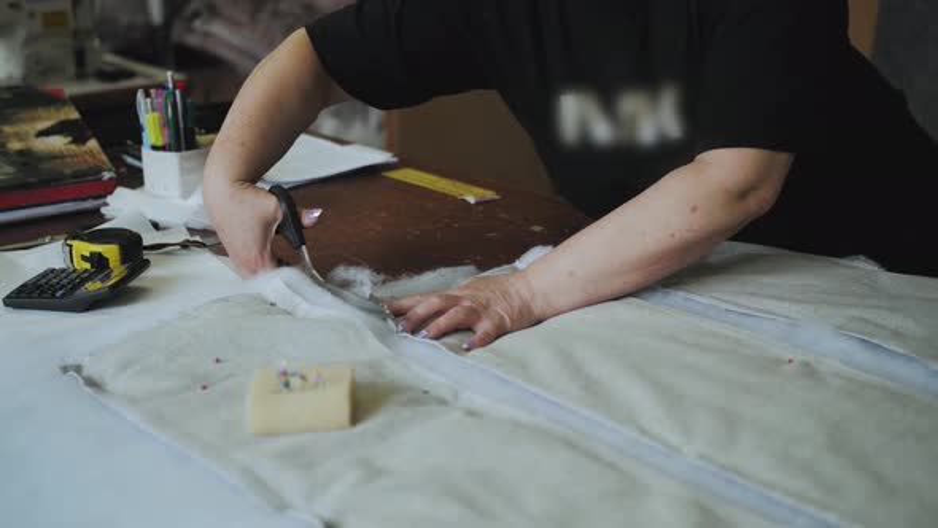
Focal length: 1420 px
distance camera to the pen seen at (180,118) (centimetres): 215
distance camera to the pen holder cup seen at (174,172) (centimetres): 217
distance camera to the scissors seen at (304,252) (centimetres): 182
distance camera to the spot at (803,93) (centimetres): 163
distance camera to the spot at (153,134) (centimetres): 217
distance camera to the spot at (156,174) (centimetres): 219
